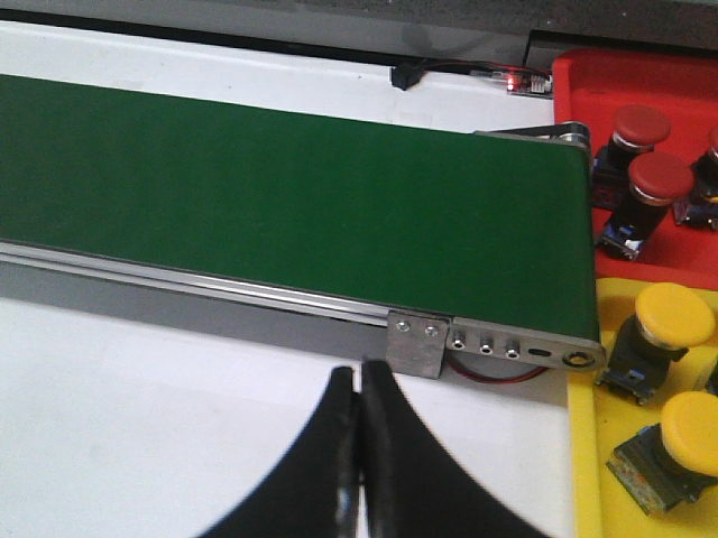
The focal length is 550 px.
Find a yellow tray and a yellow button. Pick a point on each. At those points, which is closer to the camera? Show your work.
Yellow tray: pixel (607, 419), depth ≈ 33.0 cm
Yellow button: pixel (689, 415), depth ≈ 25.3 cm
Compare the depths: 25.3 < 33.0
Closer: yellow button
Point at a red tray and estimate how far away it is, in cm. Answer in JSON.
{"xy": [597, 81], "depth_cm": 51.2}
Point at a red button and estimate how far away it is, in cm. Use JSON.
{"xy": [640, 123], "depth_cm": 37.7}
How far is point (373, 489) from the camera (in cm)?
8.4
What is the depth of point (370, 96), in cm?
52.3
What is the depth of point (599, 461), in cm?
31.5
